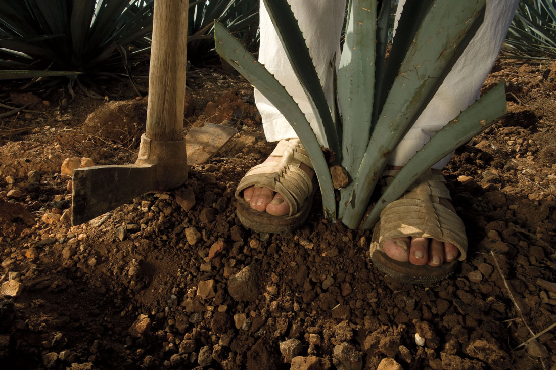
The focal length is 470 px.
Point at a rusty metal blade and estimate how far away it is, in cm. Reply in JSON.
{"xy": [107, 188], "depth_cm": 60.4}
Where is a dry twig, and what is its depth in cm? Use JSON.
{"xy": [510, 293], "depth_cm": 56.6}
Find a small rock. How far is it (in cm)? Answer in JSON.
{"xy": [244, 285], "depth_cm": 59.5}
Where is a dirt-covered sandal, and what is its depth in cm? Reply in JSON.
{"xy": [419, 222], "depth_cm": 60.4}
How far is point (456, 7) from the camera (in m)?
0.440
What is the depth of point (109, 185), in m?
0.606
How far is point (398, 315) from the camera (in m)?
0.567
